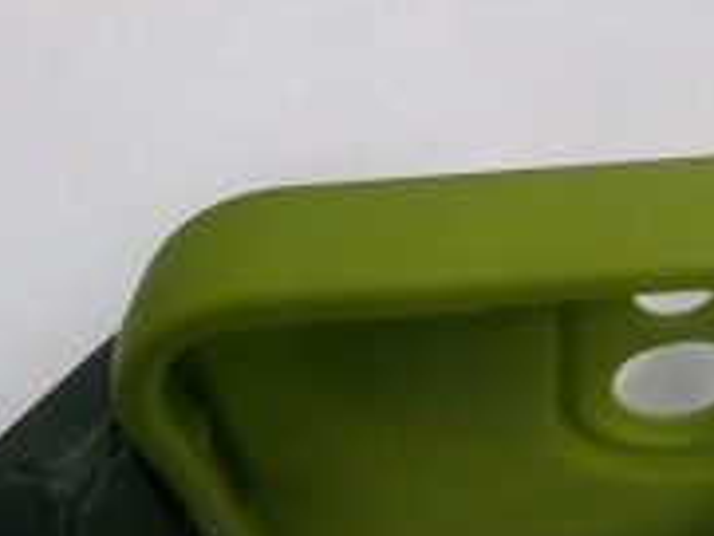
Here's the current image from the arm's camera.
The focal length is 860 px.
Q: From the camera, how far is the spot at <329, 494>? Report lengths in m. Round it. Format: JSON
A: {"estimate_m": 0.09}
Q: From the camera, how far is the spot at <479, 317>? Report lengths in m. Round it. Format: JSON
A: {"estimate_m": 0.07}
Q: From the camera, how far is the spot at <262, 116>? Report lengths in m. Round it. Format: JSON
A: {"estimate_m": 0.32}
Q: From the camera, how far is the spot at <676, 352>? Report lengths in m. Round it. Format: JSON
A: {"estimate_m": 0.28}
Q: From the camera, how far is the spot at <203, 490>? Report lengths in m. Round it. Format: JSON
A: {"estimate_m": 0.08}
